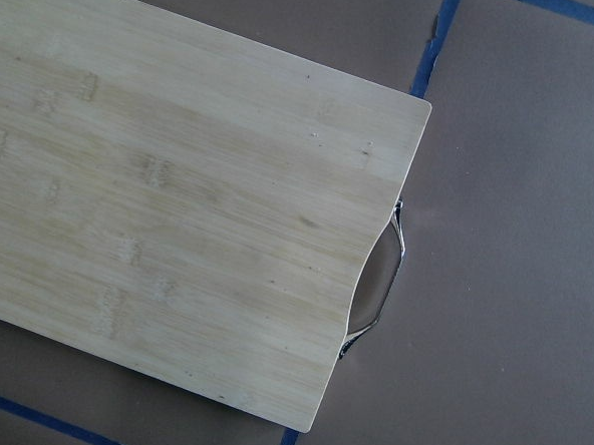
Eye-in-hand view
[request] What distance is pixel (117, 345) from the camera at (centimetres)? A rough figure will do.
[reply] It's 33 cm away.
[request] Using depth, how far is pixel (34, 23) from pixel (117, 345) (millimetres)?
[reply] It's about 227 mm.
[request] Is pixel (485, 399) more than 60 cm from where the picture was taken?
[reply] Nope.
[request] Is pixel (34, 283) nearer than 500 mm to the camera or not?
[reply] Yep.
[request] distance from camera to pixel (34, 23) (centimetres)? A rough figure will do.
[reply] 31 cm.
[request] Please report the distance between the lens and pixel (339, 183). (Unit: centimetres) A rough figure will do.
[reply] 31 cm from the camera.
